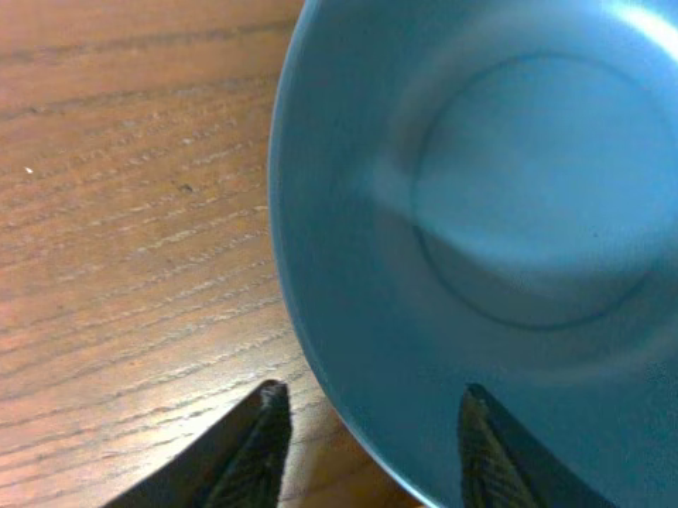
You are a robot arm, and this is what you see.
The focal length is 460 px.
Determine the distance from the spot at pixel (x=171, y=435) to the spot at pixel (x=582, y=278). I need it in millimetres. Around 156 mm.
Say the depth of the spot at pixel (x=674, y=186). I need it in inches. Around 5.9 in.
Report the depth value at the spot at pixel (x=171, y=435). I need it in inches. Around 6.5 in.
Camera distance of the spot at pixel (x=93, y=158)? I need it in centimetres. Around 15.5 cm.
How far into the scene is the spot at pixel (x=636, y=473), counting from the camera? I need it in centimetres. Around 12.2 cm.
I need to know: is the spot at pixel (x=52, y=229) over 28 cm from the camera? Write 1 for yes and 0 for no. 0
